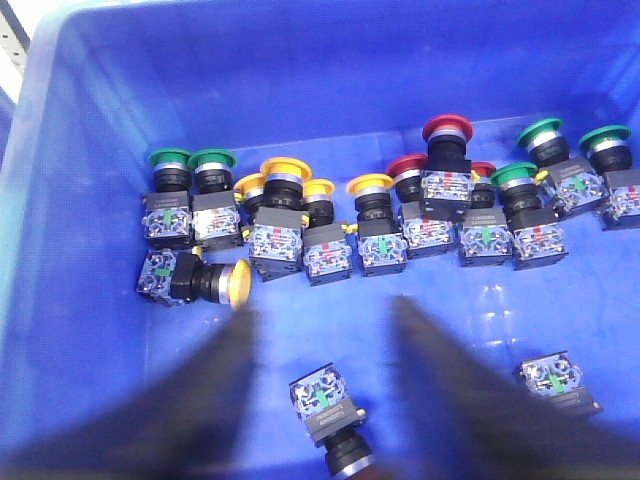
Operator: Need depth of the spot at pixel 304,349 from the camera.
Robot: 360 millimetres
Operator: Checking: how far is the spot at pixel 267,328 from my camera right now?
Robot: 365 millimetres
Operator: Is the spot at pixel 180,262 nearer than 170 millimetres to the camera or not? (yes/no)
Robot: No
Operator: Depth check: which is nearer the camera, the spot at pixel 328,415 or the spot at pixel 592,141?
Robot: The spot at pixel 328,415
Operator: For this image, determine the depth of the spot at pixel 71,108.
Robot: 290 millimetres
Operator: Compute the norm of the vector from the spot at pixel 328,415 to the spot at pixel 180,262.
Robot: 147 millimetres
